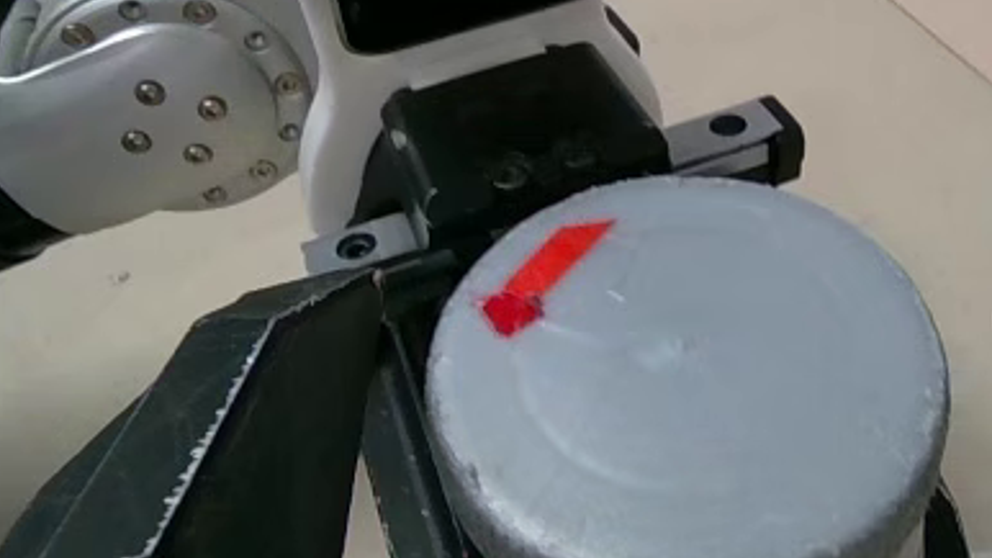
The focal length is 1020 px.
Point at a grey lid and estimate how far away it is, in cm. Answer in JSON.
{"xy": [692, 363], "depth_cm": 9.1}
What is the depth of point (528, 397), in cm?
9.0
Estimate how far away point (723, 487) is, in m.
0.08
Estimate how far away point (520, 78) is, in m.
0.15
